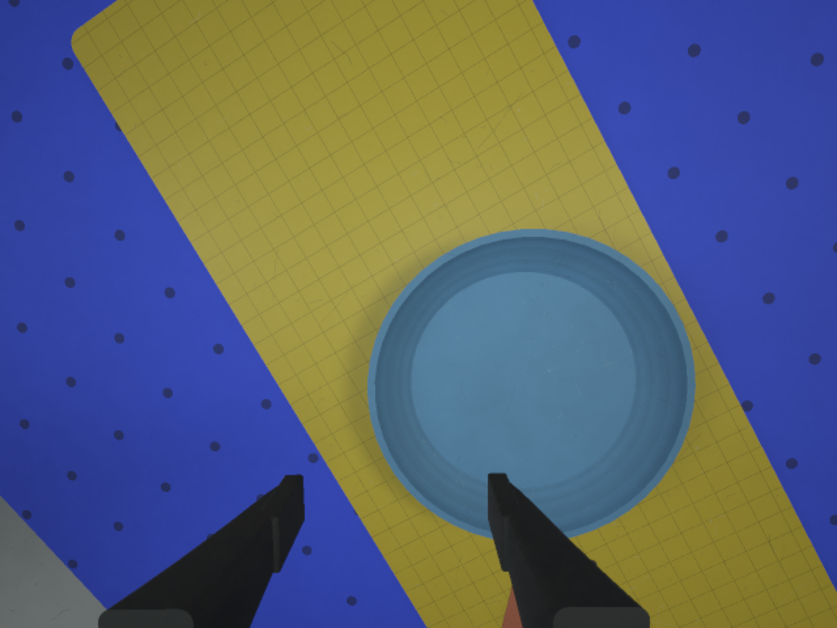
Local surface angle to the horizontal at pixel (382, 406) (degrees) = 51°
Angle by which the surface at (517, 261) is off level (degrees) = 40°
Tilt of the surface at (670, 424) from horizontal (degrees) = 51°
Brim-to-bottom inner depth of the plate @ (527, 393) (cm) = 2.1 cm
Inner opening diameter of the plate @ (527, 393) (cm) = 19.0 cm
